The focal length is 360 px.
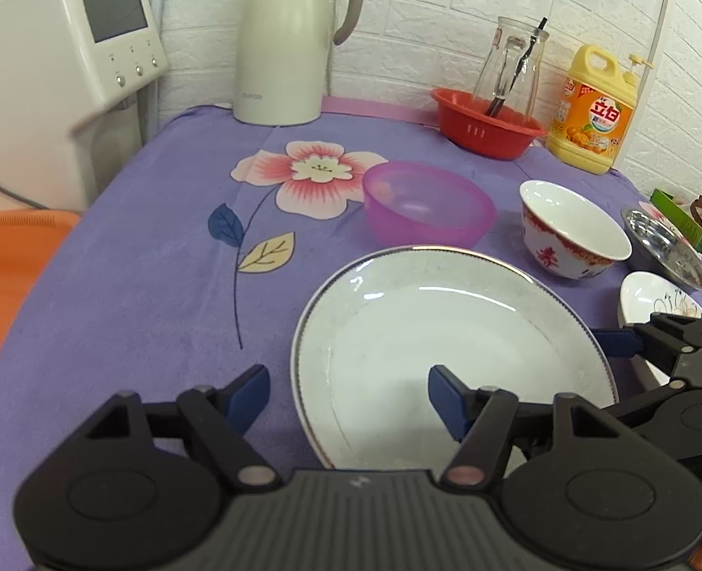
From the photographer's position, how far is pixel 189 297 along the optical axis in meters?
0.202

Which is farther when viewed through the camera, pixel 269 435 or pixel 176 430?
pixel 269 435

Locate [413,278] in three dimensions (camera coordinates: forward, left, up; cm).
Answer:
(21.3, -3.7, 0.4)

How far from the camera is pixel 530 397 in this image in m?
0.165

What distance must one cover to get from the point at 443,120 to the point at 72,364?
511 mm

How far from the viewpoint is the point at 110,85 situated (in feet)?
0.988

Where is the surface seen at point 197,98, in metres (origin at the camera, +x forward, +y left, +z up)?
(0.510, 0.265, 0.317)

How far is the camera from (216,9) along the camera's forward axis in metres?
0.408

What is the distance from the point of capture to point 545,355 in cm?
18.3

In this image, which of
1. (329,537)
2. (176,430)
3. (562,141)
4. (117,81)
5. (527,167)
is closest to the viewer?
(329,537)

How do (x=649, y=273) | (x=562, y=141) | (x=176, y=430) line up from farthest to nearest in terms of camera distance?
(x=562, y=141), (x=649, y=273), (x=176, y=430)

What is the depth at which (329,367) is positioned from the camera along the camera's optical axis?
16.8cm

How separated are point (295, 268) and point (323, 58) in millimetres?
339

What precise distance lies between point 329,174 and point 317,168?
0.016m

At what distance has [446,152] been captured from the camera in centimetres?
43.8

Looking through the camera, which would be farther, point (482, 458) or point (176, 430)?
point (176, 430)

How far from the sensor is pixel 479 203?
0.259 meters

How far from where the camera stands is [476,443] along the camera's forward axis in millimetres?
70

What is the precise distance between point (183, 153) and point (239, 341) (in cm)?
27.1

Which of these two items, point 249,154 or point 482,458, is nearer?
point 482,458

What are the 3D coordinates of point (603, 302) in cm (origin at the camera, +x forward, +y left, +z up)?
(25.4, -21.9, -1.5)

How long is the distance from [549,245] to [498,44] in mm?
317

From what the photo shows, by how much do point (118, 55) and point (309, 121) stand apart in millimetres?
290
